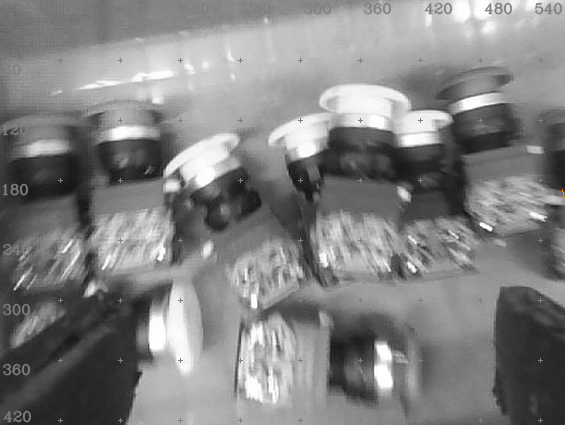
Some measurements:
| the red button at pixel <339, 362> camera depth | 10.5 in |
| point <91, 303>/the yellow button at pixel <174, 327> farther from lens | The yellow button at pixel <174, 327> |
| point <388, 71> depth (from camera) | 12.3 in |
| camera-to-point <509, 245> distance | 11.6 in |
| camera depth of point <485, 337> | 11.4 in |
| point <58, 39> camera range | 12.7 in |
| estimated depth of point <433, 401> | 11.2 in |
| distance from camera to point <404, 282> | 11.6 in |
